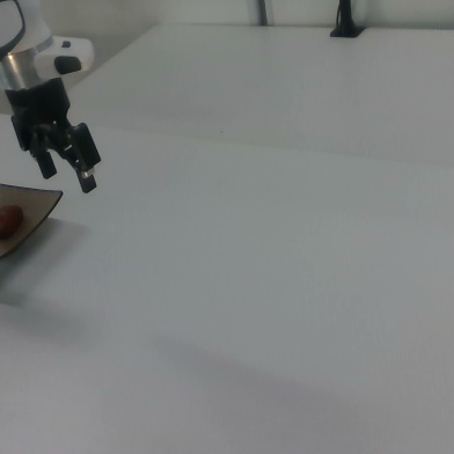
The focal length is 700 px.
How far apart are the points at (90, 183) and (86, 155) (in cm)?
4.0
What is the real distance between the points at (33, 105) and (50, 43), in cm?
8.3
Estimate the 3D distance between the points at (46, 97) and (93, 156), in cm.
9.9
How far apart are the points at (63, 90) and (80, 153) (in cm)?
8.8
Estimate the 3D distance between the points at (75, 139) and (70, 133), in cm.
1.1
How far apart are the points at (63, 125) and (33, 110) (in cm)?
4.6
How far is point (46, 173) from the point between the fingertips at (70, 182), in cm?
4.5
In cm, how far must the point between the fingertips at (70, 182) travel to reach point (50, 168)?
4.6
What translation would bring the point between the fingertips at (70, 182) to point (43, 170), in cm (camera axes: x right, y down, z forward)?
-4.2, -1.7, 1.5
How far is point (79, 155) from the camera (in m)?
0.928
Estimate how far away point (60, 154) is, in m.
0.950
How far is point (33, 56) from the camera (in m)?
0.875
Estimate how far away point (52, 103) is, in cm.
91.9
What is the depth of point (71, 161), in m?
0.951
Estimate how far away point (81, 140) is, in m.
0.926
